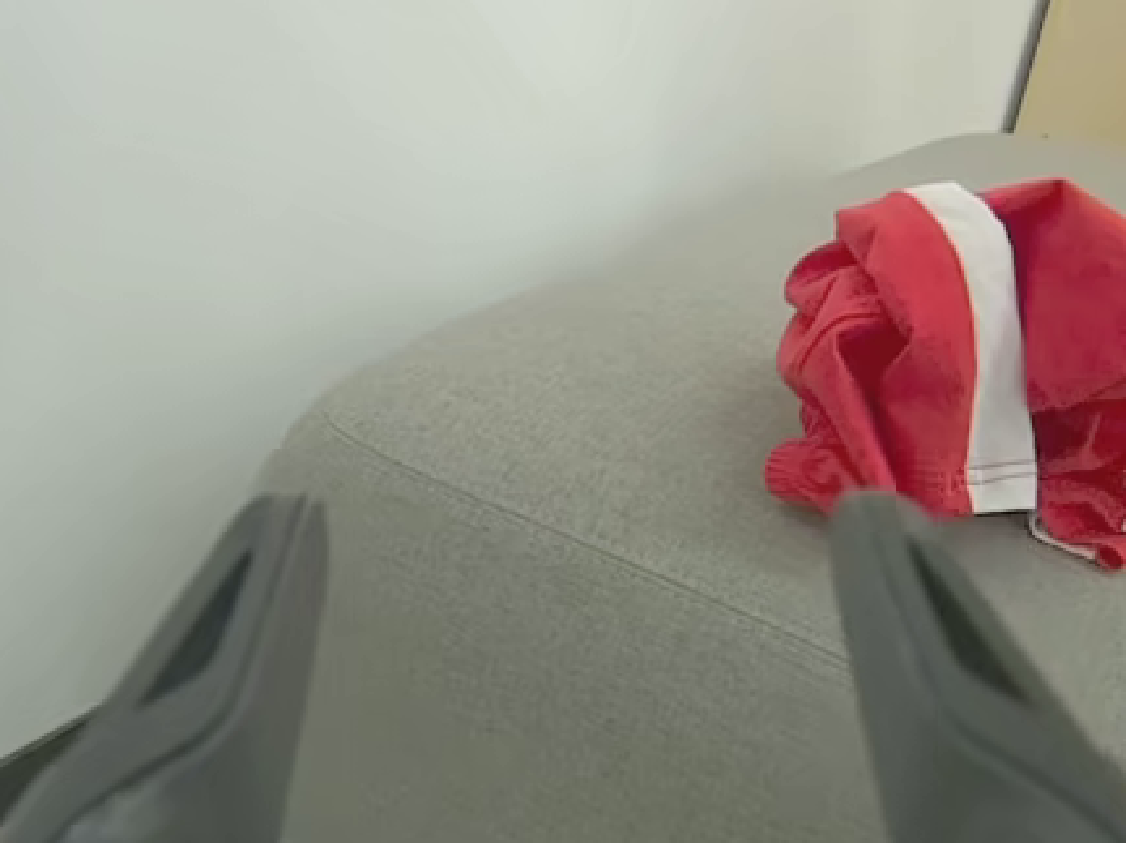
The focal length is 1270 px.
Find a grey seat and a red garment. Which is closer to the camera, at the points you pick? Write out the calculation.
Grey seat: pixel (586, 820), depth ≈ 51.7 cm
Red garment: pixel (991, 369), depth ≈ 46.7 cm
Comparison: 46.7 < 51.7
Answer: red garment
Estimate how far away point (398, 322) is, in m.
0.928
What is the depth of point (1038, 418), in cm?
49.3
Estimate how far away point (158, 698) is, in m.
0.085
